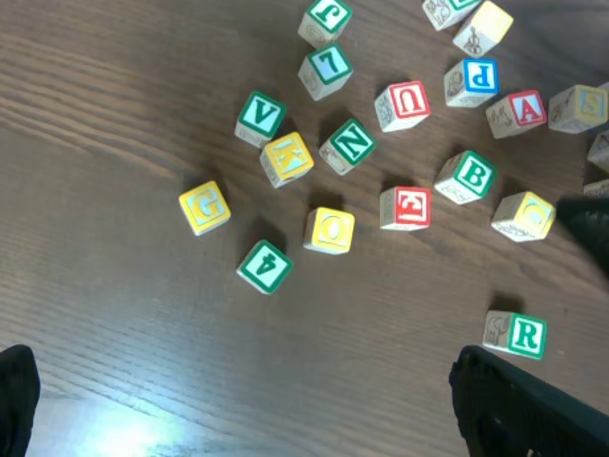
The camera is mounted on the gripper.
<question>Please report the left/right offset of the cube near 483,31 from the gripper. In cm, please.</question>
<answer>Right: 21 cm.</answer>
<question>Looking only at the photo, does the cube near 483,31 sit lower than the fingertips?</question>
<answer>No.</answer>
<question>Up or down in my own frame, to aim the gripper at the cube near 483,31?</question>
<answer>Up.</answer>
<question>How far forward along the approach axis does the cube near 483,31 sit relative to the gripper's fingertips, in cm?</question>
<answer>About 33 cm.</answer>
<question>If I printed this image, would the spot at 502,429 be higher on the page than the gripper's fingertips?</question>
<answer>No.</answer>
